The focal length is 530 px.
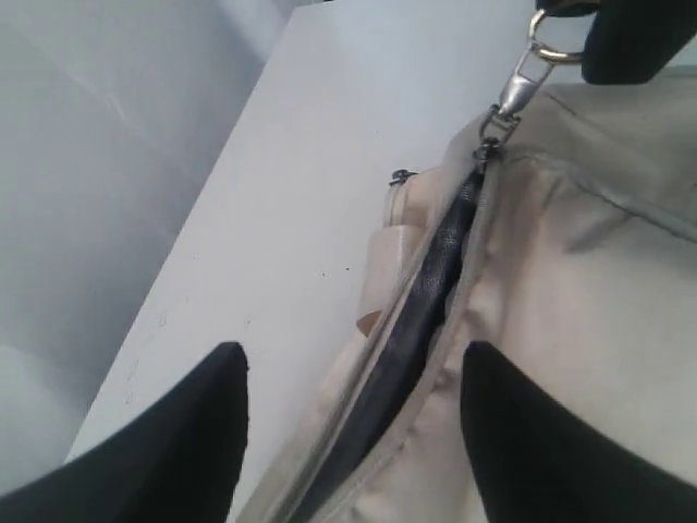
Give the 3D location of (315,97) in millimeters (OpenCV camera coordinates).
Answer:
(-36, -160, 615)

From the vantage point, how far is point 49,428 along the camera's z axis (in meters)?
0.560

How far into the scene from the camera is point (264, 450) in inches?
15.14

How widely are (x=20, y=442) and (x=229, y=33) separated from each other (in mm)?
523

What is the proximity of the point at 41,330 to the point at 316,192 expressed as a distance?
314mm

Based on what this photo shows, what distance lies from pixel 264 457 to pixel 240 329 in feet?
0.379

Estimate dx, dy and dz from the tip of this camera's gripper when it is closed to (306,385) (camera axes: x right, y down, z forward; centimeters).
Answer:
(-3.2, 7.8, 28.1)

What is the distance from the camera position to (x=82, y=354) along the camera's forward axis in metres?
0.584

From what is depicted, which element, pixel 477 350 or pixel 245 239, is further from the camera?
pixel 245 239

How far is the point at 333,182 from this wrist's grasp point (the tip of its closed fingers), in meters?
0.408

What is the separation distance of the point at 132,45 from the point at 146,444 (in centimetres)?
61.2

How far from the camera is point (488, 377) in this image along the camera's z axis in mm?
99

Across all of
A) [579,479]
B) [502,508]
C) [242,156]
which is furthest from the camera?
[242,156]

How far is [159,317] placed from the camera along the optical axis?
51.5 cm

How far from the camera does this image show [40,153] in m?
0.536

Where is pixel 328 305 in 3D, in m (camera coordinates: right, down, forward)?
(-0.015, 0.056, 0.435)

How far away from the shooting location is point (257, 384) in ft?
1.385

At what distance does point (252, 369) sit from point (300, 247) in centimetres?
11.6

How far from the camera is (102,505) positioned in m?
0.061

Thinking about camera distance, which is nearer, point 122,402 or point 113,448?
point 113,448

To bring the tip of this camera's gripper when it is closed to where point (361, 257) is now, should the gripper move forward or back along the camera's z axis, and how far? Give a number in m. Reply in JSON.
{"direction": "forward", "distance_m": 0.330}

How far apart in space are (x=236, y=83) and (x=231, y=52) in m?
0.038

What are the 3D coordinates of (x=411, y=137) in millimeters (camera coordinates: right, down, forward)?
(61, -94, 507)

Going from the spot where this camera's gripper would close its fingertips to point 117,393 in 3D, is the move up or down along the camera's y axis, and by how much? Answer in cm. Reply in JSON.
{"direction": "down", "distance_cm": 10.8}

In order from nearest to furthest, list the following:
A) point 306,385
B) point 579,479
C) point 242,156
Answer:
point 579,479 → point 306,385 → point 242,156

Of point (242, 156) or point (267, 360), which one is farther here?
point (242, 156)

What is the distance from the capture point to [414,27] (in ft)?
1.991
